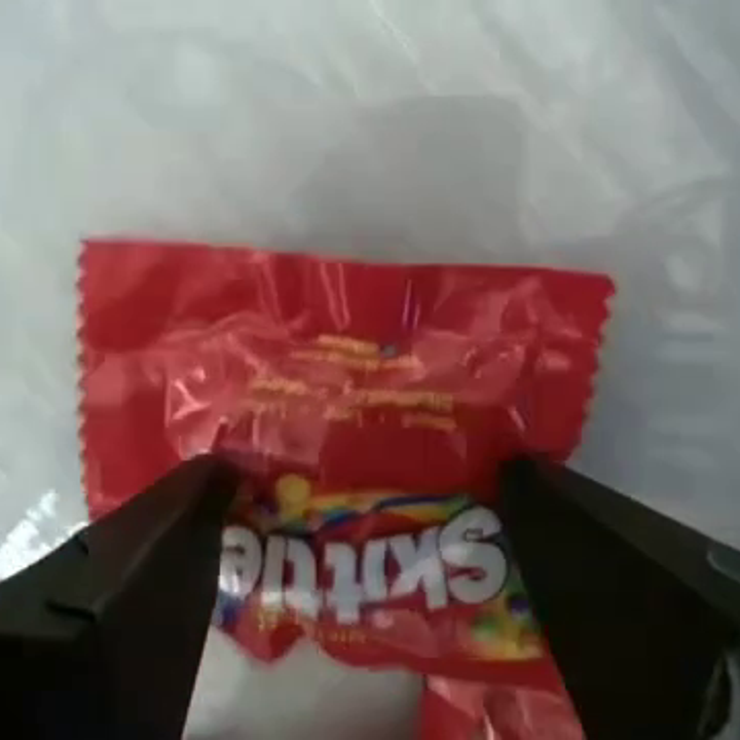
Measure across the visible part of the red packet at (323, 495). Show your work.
Physical span ≈ 6.0 cm
Opposite edges: (308, 636), (348, 262)
Span in pixels = √((348 - 308)² + (636 - 262)²) = 376 px
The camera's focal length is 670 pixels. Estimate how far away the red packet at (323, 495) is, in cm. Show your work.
Distance from the camera = focal length × physical span / span in pixels = 670 × 6.0 / 376 = 10.7 cm
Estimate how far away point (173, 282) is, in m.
0.105
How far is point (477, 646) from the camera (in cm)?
10.6
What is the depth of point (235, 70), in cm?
10.4
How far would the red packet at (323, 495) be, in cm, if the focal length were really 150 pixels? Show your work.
Distance from the camera = focal length × physical span / span in pixels = 150 × 6.0 / 376 = 2.4 cm
